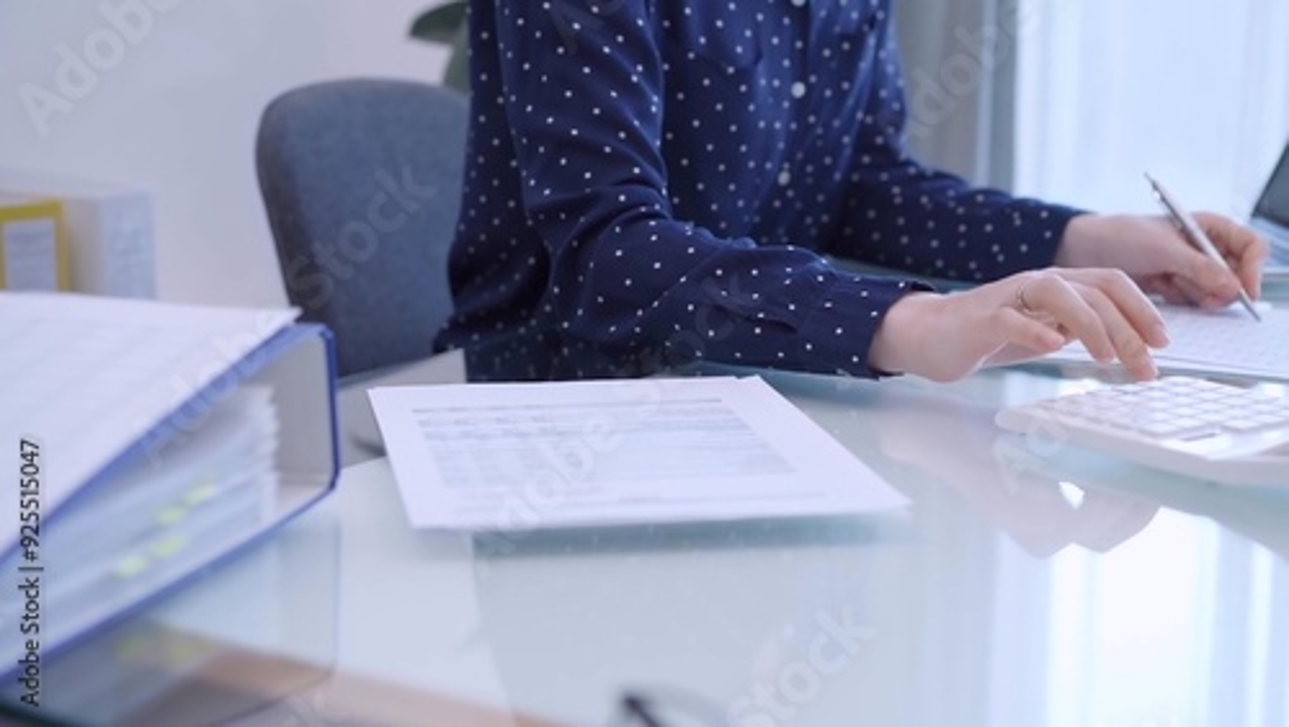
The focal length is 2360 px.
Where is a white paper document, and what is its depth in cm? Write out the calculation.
Location: (614, 455)
Edge pixels: (387, 449), (903, 501)
Size in pixels = sqrt((903 - 387)^2 + (501 - 449)^2) = 519 px
True size ≈ 23.5 cm
Depth = focal length * true size / size in pixels = 2360 * 23.5 / 519 = 106.9 cm
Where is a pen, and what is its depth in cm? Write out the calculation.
Location: (1197, 235)
Edge pixels: (1148, 174), (1261, 318)
Size in pixels = sqrt((1261 - 1148)^2 + (318 - 174)^2) = 183 px
True size ≈ 11.4 cm
Depth = focal length * true size / size in pixels = 2360 * 11.4 / 183 = 147.0 cm
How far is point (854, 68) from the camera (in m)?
1.654
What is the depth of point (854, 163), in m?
1.750
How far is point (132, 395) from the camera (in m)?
0.951
